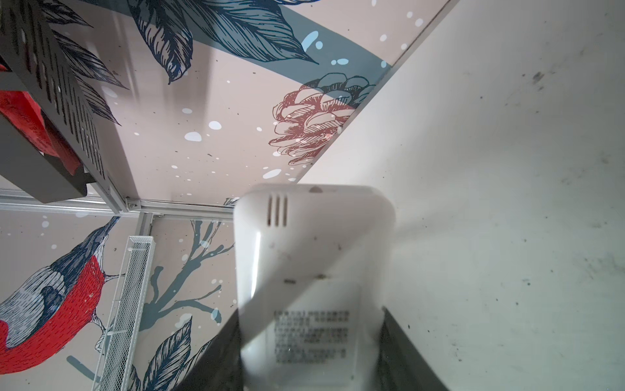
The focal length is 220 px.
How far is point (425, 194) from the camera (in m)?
0.229
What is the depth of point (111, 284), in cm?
58.7
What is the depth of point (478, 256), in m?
0.181
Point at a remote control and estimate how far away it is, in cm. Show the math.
Position in the image: (314, 250)
Edge pixels: (236, 287), (380, 287)
Size in the image = 380 − 236 = 144 px
Actual size ≈ 4.9 cm
Distance from the camera = focal length × actual size ÷ size in the image = 220 × 4.9 ÷ 144 = 7.5 cm
